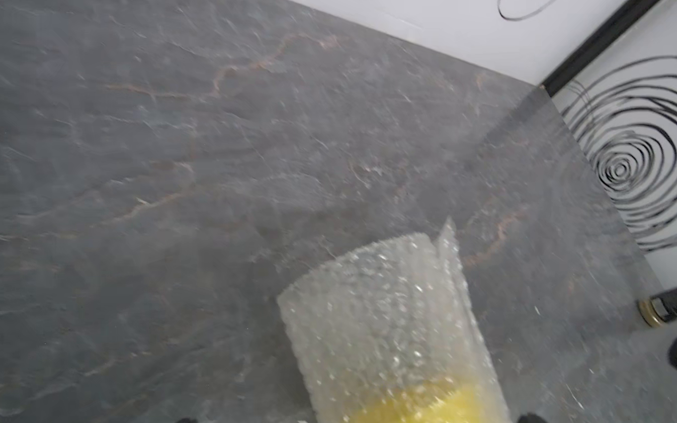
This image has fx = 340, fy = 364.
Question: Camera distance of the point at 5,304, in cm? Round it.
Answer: roughly 16cm

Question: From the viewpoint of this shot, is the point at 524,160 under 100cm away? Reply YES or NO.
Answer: YES

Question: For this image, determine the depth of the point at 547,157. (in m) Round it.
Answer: roughly 0.50m

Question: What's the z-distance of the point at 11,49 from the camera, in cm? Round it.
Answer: roughly 22cm

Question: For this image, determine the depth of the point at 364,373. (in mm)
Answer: roughly 163mm

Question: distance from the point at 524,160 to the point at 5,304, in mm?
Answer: roughly 521mm

